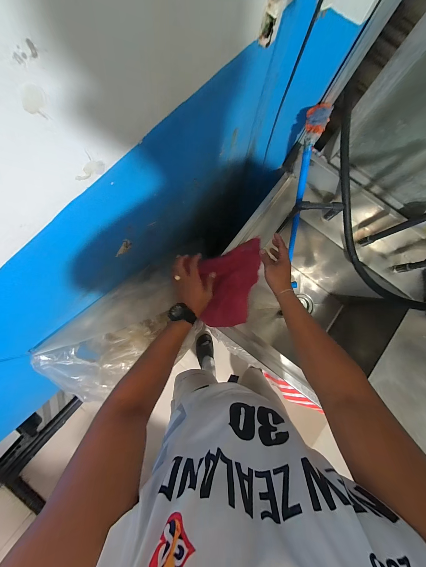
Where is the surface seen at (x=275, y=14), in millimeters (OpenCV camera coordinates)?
(106, -456, 360)

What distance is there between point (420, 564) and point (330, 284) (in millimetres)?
987

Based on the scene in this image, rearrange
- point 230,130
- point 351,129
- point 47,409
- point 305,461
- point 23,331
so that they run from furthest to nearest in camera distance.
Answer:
point 47,409 > point 351,129 > point 230,130 > point 23,331 > point 305,461

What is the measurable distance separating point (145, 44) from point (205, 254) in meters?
0.803

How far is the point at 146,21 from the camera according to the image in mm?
244

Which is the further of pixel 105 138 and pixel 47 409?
pixel 47 409

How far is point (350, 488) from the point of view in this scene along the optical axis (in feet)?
0.892

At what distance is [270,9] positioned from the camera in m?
0.356

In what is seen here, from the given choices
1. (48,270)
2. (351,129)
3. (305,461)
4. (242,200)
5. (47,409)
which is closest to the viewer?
(305,461)

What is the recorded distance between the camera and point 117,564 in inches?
6.50

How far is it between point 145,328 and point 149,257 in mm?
256

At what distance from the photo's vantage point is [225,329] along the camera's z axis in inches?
26.70

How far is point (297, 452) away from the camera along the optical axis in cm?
30.1

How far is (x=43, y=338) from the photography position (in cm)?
53.0

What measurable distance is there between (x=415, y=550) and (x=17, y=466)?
74.17 inches

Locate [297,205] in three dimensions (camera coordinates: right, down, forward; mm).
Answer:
(270, -249, 681)

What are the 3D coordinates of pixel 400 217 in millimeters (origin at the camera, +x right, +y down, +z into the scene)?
(573, -201, 650)

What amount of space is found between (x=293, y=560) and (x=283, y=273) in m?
0.457

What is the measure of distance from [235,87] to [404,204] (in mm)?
699

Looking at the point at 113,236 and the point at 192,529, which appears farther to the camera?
the point at 113,236

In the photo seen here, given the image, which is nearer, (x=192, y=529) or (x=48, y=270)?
(x=192, y=529)

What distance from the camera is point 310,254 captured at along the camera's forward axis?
3.336 feet

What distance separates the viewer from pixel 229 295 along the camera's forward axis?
2.236 ft
